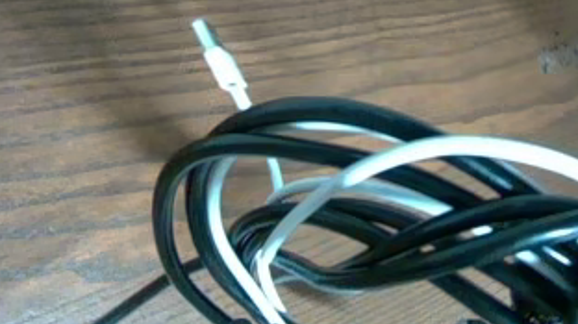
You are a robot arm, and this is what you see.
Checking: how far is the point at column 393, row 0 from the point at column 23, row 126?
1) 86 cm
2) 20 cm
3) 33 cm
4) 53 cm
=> 2
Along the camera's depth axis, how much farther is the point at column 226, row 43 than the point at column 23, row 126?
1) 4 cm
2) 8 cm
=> 1
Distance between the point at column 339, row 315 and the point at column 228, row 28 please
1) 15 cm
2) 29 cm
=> 1
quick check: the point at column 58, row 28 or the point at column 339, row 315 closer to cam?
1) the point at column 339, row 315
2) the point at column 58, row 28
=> 2
